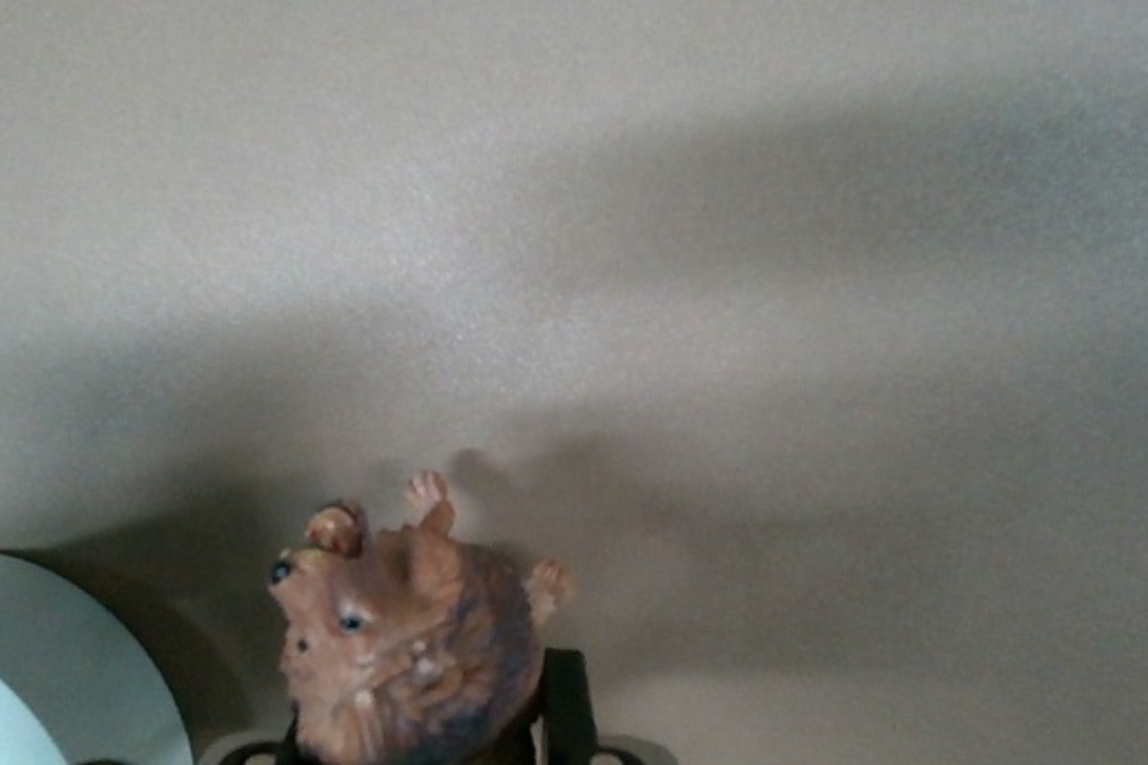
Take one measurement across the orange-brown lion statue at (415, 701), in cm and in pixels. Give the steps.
Actual span ≈ 3.3 cm
Edge pixels: (291, 701), (530, 701)
Span in pixels = 530 − 291 = 239 px
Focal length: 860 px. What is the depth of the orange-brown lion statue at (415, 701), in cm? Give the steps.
Depth = focal length × actual span / span in pixels = 860 × 3.3 / 239 = 11.9 cm
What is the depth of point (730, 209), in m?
0.175
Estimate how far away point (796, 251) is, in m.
0.174
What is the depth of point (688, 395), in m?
0.183
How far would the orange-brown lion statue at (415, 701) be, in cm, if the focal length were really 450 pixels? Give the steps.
Depth = focal length × actual span / span in pixels = 450 × 3.3 / 239 = 6.2 cm
